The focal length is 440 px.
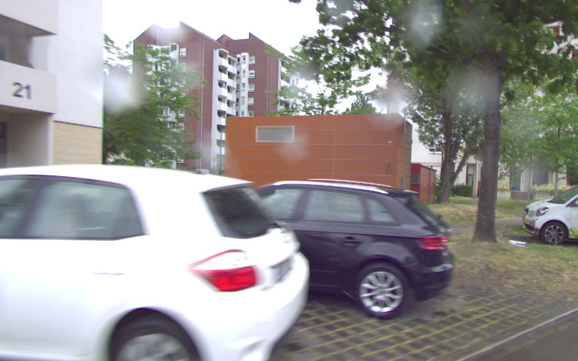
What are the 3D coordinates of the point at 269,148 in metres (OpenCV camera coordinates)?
(-0.74, -1.28, 18.16)

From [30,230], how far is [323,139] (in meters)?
14.4

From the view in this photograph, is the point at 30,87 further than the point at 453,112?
No

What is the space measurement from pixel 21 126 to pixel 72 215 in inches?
615

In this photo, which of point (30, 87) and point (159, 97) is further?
point (159, 97)

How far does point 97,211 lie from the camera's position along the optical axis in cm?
351

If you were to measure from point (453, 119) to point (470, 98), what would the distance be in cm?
300

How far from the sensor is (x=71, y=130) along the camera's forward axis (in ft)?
62.5

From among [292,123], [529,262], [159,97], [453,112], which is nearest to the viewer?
[529,262]

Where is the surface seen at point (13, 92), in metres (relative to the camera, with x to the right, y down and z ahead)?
(-8.59, -2.66, 14.74)

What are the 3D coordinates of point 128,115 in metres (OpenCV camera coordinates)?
(-8.78, -3.46, 25.24)

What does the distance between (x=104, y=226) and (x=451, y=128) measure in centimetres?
1622

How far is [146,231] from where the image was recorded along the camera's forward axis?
301cm

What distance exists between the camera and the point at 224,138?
62.1 ft

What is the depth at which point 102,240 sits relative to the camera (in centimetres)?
304

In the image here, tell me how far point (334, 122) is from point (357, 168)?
197 centimetres

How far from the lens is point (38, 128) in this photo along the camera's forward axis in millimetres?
16226

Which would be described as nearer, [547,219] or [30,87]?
[547,219]

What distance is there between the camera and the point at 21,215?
3.17 meters

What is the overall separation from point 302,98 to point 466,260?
14.7m

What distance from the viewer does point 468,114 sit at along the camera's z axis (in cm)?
1719

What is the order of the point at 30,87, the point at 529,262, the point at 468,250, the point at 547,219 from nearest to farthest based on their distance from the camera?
the point at 529,262 < the point at 468,250 < the point at 547,219 < the point at 30,87

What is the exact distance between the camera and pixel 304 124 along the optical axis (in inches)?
689
